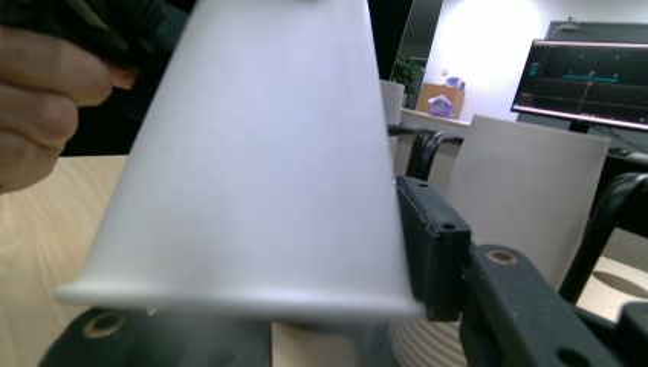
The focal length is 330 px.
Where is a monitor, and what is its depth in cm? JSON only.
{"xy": [584, 80], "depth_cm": 154.8}
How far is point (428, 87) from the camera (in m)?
2.908
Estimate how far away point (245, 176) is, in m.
0.067
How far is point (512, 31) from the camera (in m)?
2.455
